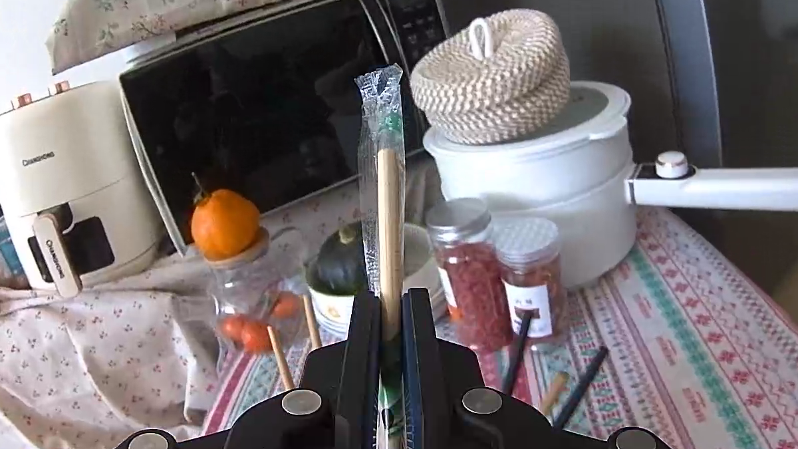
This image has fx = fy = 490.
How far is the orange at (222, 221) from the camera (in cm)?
55.0
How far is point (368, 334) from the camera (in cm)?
9.9
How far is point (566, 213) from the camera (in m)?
0.460
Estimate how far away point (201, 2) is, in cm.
54.4
